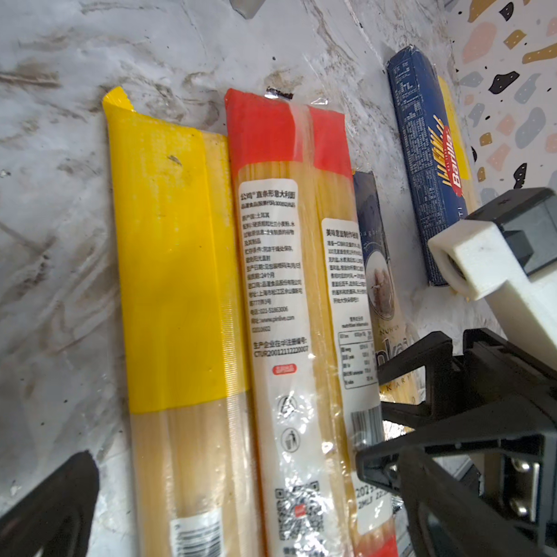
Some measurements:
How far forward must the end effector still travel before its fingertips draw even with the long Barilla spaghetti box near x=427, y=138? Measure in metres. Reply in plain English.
In the pointing direction, the distance still to close between the jaws and the long Barilla spaghetti box near x=427, y=138 is 0.342 m.
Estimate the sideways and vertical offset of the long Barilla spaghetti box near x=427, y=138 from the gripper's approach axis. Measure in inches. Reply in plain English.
In the gripper frame, pointing the fingers straight at the long Barilla spaghetti box near x=427, y=138 calls for a shift of 8.4 in right and 3.0 in up.
